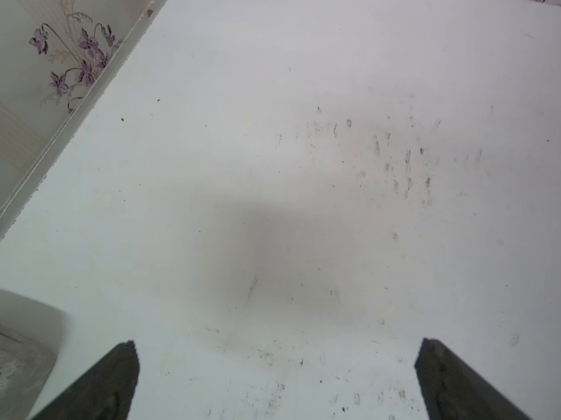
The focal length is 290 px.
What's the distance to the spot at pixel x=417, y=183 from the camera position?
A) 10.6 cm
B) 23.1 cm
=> B)
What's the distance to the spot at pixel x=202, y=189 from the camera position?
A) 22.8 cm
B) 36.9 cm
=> A)
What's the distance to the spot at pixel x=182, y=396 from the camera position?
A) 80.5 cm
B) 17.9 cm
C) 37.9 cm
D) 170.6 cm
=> B)
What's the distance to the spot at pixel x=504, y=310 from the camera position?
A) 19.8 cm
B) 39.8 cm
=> A)
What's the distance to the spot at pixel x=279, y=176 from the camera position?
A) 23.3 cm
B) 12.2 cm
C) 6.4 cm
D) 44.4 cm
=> A)
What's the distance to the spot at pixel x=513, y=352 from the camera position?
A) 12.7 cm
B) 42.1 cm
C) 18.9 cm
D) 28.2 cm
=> C)
